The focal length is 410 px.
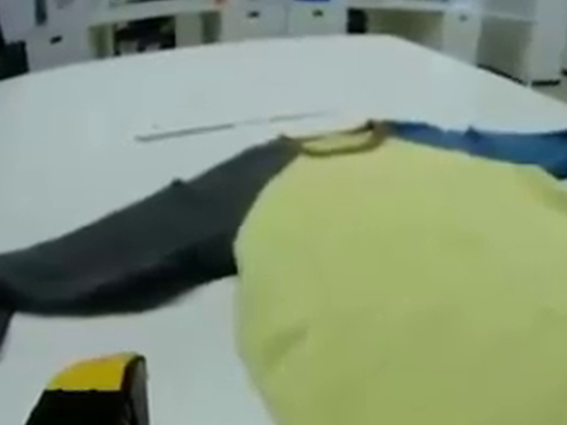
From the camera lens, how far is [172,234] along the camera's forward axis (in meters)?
0.33

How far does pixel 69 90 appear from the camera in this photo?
73.3 cm

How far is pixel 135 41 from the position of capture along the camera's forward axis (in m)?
4.12

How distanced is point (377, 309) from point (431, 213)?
0.13 m

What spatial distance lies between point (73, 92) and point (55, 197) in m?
0.43

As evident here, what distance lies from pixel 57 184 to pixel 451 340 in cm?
41.2

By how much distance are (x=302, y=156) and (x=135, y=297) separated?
0.787 ft

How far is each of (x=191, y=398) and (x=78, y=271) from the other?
143 mm

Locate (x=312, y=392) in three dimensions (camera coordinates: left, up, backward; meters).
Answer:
(-0.012, -0.100, -0.215)

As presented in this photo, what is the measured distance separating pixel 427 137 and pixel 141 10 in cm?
227.3

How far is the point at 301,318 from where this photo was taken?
0.26m

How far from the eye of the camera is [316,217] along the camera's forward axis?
1.165 ft

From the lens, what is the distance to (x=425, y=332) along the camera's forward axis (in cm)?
24.2

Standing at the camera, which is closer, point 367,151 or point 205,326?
point 205,326

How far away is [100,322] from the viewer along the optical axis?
25.8 centimetres

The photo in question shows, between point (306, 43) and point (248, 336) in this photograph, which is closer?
point (248, 336)

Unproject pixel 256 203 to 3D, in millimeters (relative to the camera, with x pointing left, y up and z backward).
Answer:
(25, 8, -371)

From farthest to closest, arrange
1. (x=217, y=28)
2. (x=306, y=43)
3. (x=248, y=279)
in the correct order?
(x=217, y=28)
(x=306, y=43)
(x=248, y=279)

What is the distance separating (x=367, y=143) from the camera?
466 millimetres

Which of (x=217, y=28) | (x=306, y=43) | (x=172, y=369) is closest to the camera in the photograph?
(x=172, y=369)

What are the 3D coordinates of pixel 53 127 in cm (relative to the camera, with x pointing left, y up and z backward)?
(36.4, 12.0, -56.0)

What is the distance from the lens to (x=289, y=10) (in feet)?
7.44

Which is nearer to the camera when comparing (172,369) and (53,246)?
(172,369)
